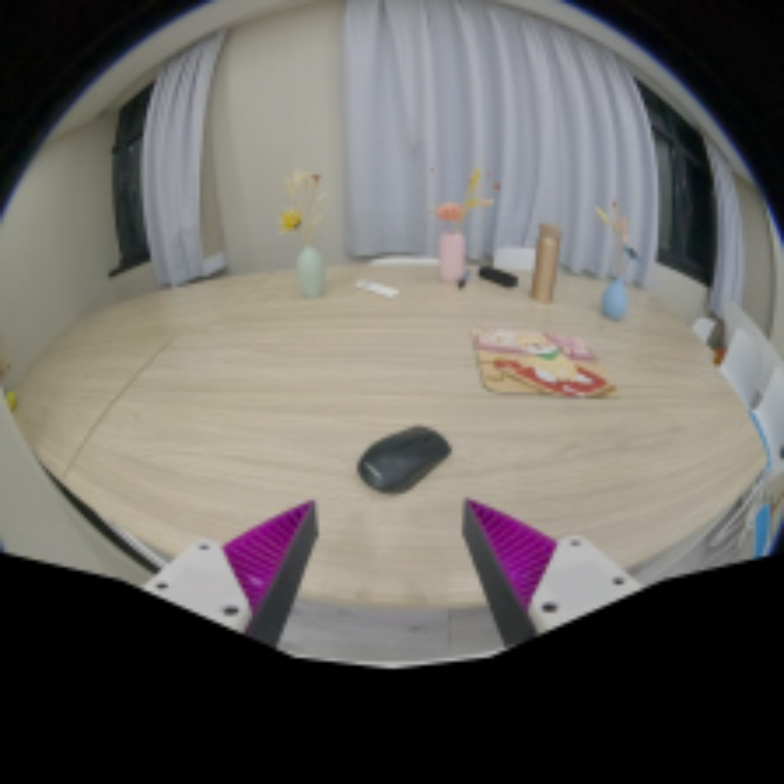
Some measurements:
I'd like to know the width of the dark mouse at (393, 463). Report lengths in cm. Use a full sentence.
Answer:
To fit around the dark mouse at (393, 463), the fingers should spread 5.6 centimeters.
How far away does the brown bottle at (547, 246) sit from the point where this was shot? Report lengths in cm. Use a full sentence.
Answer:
The brown bottle at (547, 246) has a depth from the camera of 63.8 centimeters.
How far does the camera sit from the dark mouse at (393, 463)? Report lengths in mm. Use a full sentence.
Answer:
From the viewpoint of this photo, the dark mouse at (393, 463) is 308 millimeters away.
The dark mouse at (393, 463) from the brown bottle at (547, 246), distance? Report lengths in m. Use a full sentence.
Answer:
In the real scene, the dark mouse at (393, 463) and the brown bottle at (547, 246) are separated by 0.673 meters, point to point.
